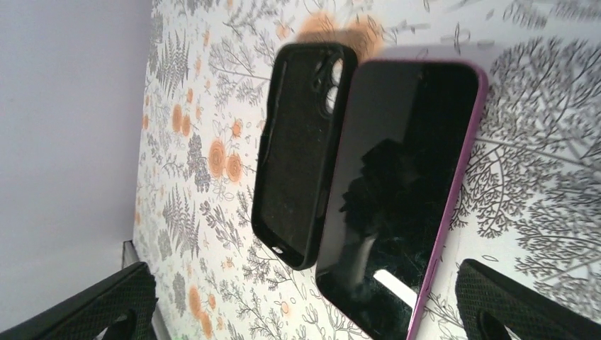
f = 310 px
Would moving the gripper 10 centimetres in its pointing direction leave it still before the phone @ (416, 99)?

no

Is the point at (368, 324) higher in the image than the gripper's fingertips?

no

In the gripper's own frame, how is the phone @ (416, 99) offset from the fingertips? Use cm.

5.0 centimetres to the right, 4.1 centimetres up, 7.4 centimetres forward

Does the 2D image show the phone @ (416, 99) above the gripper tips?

yes

